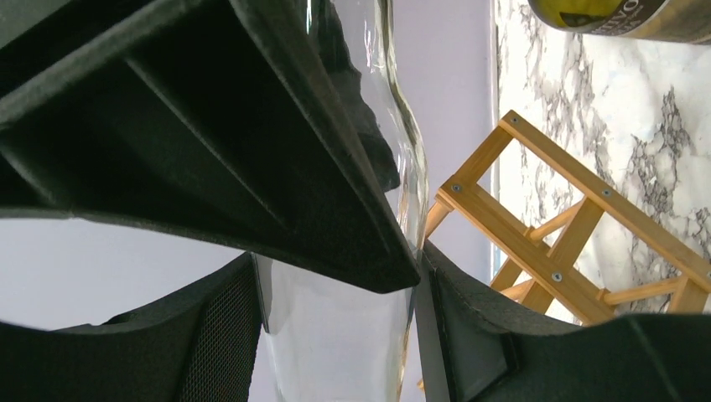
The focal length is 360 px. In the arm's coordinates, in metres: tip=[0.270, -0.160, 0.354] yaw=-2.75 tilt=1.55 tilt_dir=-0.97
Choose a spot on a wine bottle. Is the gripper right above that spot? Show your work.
Wine bottle: at (657, 20)
Where the gripper would land: right of the picture
Error right in the picture ≈ 0.017 m, ignoring height (the point only appears left of the landing spot because of the viewpoint)
Error up in the picture ≈ 0.152 m
Picture right, in the arm's axes = (cos(yaw), sin(yaw)) = (cos(-2.75), sin(-2.75)) = (-0.924, -0.382)
Picture up, in the arm's axes = (-sin(yaw), cos(yaw)) = (0.382, -0.924)
Move = error right × picture right + error up × picture up = 0.017 × (-0.924, -0.382) + 0.152 × (0.382, -0.924) = (0.042, -0.147) m
Goal = tip + move = (0.270, -0.160) + (0.042, -0.147) = (0.312, -0.307) m
Distance to move = √(0.042² + (-0.147)²) = 0.153 m
Lined up (within 0.02 m)? 0.153 ≥ 0.02, so no
